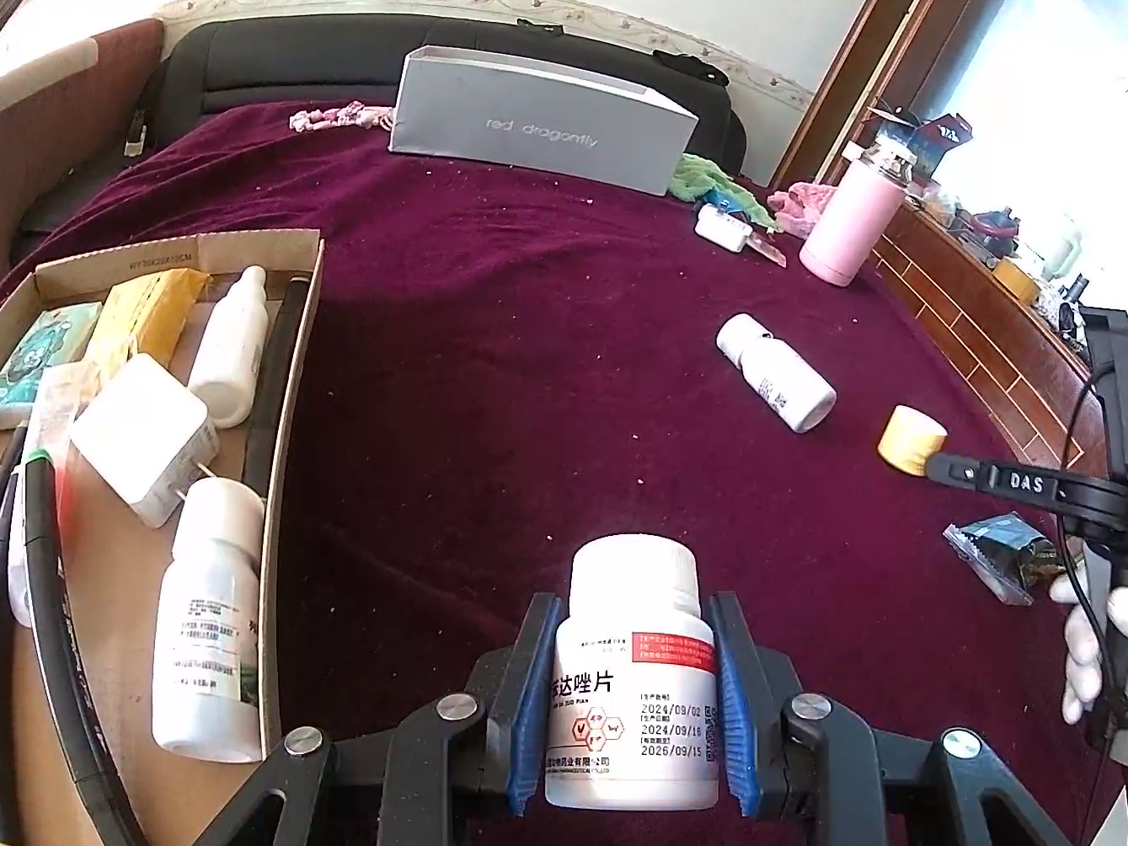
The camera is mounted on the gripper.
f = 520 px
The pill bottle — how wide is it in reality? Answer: Approx. 3.0 centimetres.
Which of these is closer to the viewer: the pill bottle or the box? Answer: The pill bottle.
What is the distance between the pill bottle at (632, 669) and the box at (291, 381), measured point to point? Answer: Approx. 14.4 centimetres.
